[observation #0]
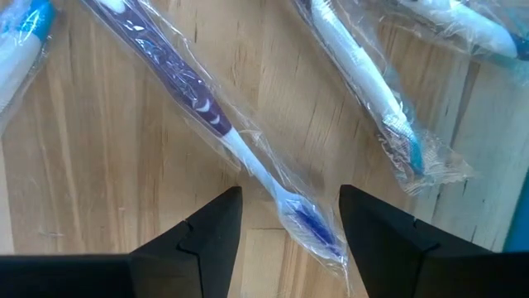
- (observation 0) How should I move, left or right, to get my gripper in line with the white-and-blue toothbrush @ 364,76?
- right
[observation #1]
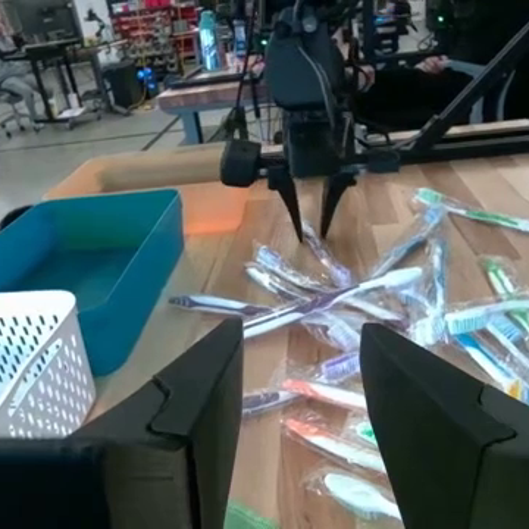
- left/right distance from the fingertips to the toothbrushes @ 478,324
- 148 mm to the right
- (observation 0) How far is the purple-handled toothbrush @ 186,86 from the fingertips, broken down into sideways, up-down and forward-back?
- 40 mm to the left, 43 mm up, 1 mm forward
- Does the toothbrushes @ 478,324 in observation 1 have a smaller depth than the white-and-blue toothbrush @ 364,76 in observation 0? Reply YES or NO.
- NO
